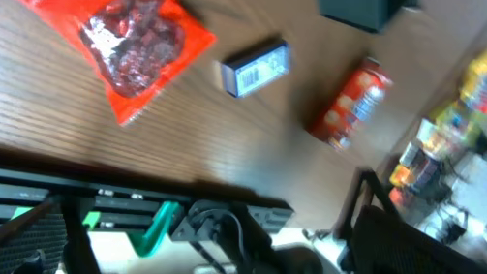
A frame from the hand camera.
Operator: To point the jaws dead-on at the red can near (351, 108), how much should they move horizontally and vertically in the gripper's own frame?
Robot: Right by 21.9 centimeters, then down by 13.5 centimeters
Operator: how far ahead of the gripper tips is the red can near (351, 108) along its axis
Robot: 35.5 centimeters
